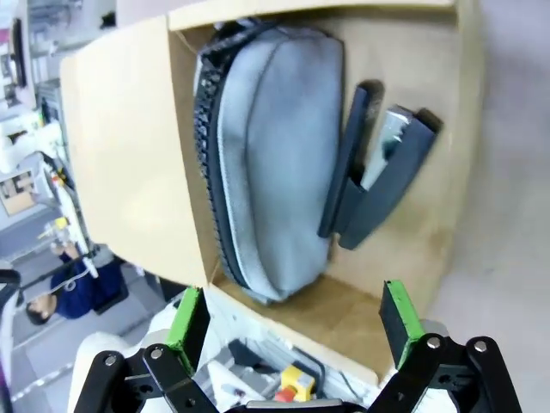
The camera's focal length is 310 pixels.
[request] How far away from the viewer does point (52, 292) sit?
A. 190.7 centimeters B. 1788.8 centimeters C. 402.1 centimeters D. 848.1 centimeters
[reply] A
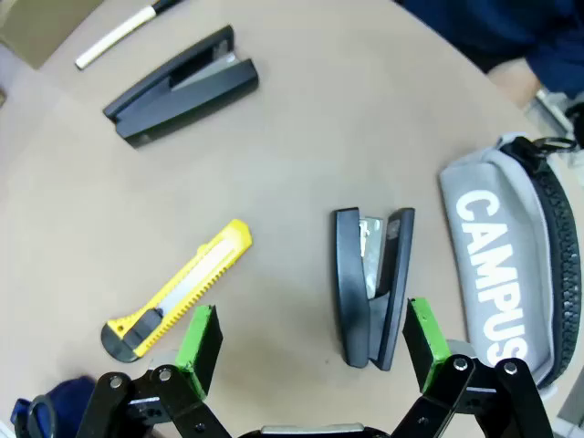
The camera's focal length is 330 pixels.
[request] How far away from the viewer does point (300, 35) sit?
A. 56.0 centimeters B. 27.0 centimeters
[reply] B
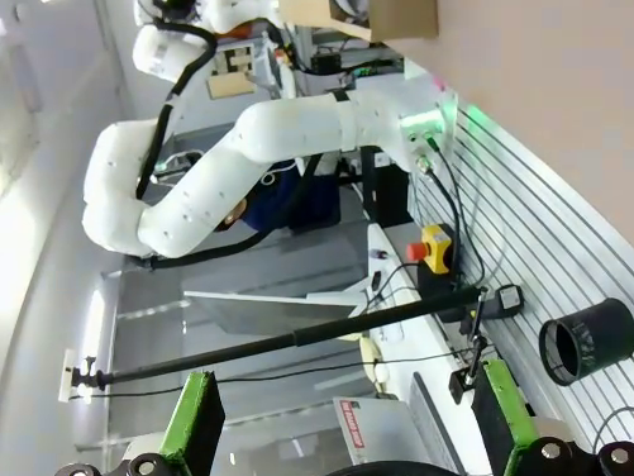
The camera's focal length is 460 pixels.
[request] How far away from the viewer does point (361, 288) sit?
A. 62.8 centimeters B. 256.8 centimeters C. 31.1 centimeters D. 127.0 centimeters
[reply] D
